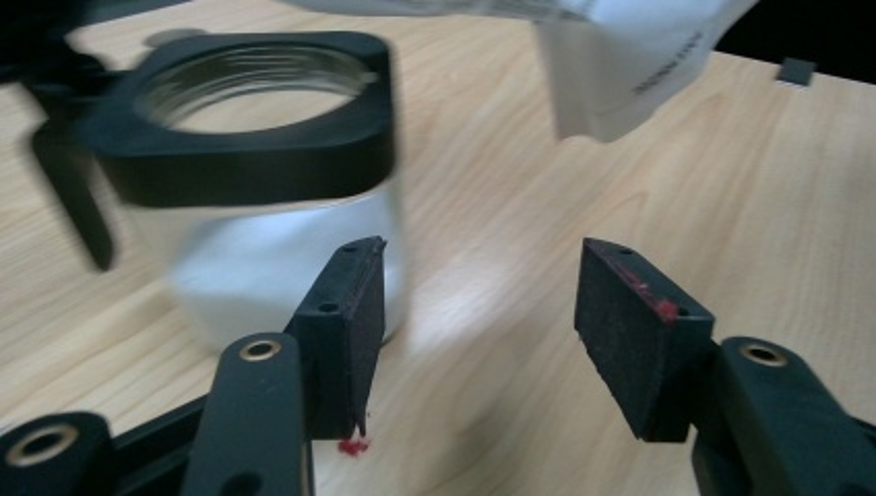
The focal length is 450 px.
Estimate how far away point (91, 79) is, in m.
0.118
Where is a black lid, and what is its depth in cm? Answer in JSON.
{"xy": [323, 158], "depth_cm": 9.7}
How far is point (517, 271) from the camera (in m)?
0.182
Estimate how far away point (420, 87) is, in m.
0.305
